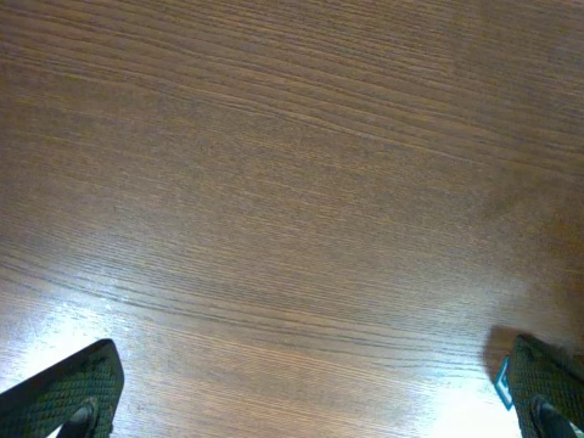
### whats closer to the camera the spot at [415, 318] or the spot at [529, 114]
the spot at [529, 114]

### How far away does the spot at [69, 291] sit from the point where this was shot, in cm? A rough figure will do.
32 cm

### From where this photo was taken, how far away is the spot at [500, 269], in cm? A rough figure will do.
28 cm

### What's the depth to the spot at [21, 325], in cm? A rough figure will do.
34 cm

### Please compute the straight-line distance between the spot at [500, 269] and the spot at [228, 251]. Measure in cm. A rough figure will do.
20 cm

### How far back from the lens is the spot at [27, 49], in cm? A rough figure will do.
28 cm

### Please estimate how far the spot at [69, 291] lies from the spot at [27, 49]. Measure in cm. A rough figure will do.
18 cm

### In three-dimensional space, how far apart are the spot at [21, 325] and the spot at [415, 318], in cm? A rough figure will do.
32 cm

